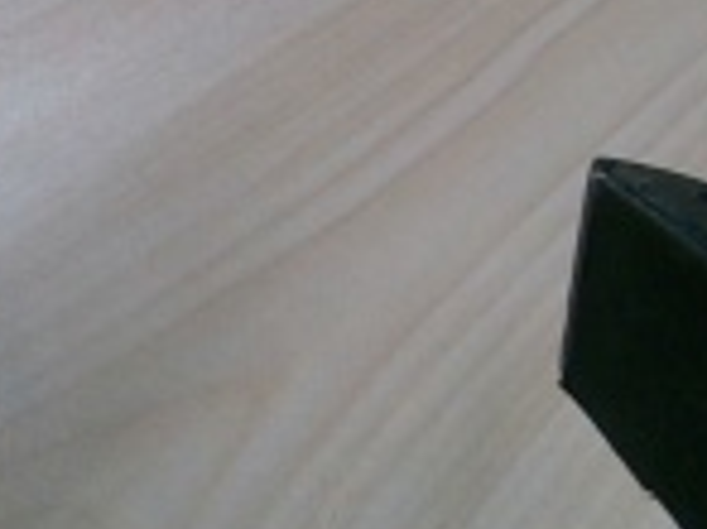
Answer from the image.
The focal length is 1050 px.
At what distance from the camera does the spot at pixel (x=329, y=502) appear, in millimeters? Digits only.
142
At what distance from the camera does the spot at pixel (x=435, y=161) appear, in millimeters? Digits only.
172
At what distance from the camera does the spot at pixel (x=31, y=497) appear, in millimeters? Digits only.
122
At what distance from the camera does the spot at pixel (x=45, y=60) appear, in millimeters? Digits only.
144
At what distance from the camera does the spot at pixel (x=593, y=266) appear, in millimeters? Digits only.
105
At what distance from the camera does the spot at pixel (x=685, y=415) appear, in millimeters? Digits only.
95
